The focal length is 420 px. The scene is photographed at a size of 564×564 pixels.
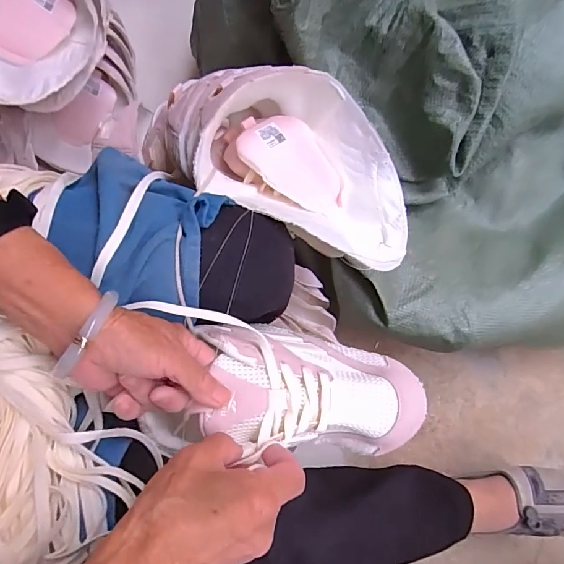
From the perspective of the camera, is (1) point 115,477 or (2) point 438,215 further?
(2) point 438,215

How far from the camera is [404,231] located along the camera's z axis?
16.37 inches

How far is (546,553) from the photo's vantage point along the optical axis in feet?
2.13

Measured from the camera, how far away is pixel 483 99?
21.66 inches

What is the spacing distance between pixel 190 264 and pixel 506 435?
633mm

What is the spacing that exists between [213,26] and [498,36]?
38.1 cm

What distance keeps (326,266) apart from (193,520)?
1.457ft

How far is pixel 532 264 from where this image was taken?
57.7cm

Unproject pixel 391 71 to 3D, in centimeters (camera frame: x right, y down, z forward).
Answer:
(15.5, -30.0, 59.2)

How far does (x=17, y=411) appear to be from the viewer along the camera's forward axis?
0.29 metres

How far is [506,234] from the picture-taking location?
642 mm

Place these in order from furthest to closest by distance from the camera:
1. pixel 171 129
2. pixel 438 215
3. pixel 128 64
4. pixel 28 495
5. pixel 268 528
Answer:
pixel 128 64
pixel 438 215
pixel 171 129
pixel 28 495
pixel 268 528

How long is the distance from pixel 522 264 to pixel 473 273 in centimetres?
7.2

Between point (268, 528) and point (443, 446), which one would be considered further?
point (443, 446)

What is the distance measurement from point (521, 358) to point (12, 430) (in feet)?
2.39

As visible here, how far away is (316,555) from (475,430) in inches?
17.12

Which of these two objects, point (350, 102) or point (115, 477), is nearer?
point (115, 477)

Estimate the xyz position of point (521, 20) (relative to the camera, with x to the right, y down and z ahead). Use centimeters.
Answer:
(30.4, -33.2, 52.9)

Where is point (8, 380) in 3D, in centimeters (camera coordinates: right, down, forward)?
(-19.3, 6.9, 29.2)

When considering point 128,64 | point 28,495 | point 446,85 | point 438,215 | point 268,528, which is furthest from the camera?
point 128,64

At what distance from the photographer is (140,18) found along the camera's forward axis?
0.94 meters

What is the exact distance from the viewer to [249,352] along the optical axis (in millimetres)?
334

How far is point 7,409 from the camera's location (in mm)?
296
